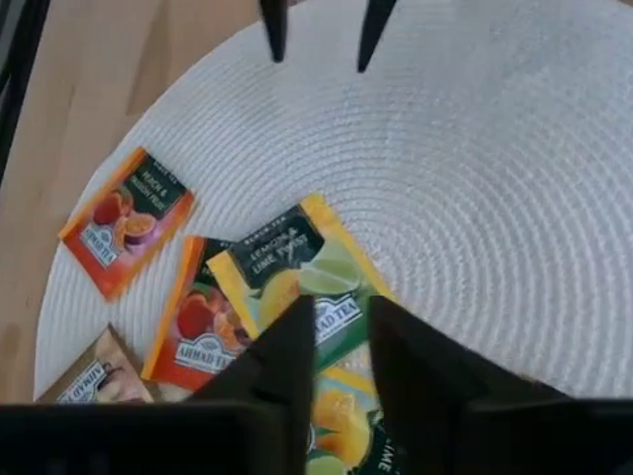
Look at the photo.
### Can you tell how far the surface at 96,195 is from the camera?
The camera is 26.2 centimetres from the surface at 96,195.

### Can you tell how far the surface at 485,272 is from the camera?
The camera is 18.3 centimetres from the surface at 485,272.

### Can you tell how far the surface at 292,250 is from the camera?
The camera is 20.8 centimetres from the surface at 292,250.

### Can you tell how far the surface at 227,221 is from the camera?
The camera is 22.9 centimetres from the surface at 227,221.

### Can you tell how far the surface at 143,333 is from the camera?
The camera is 21.8 centimetres from the surface at 143,333.

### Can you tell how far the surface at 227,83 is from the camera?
The camera is 26.6 centimetres from the surface at 227,83.

